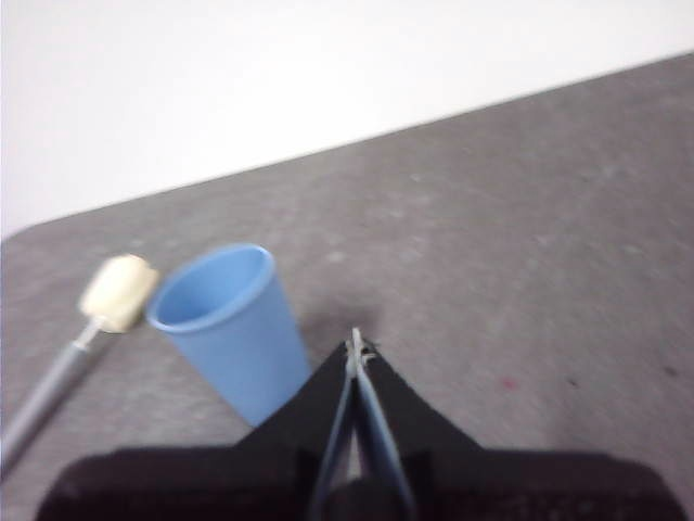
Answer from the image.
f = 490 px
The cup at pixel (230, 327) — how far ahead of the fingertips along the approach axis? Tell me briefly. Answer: About 13.3 cm along the axis.
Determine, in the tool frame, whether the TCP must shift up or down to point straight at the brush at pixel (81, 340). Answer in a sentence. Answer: Move down.
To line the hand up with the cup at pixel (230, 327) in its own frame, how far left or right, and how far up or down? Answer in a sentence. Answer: It's 7.2 cm left and 6.6 cm down in the gripper's frame.
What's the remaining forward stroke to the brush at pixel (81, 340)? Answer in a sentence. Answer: It's 30.2 cm.
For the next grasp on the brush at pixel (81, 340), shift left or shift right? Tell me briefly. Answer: My answer: left.
